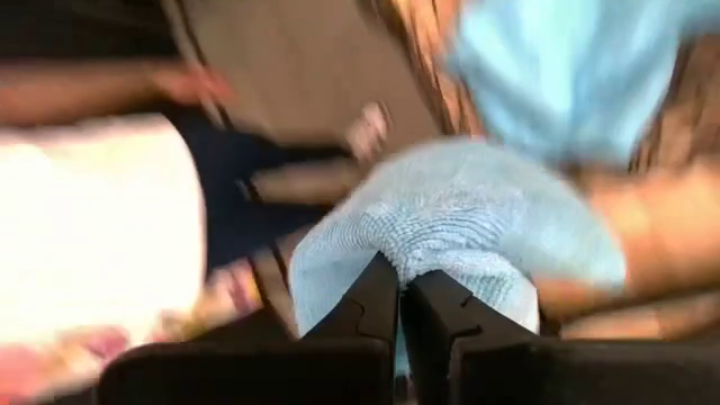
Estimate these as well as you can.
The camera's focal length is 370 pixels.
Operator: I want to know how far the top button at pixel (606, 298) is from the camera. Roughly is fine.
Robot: can't see any top button
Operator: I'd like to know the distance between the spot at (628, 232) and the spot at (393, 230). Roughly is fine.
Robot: about 0.34 metres
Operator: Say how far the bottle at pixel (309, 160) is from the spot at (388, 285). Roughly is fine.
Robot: no bottle in this image
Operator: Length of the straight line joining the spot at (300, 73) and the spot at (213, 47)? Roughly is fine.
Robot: about 0.76 metres
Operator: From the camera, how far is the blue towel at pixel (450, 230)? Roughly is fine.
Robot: about 0.10 metres
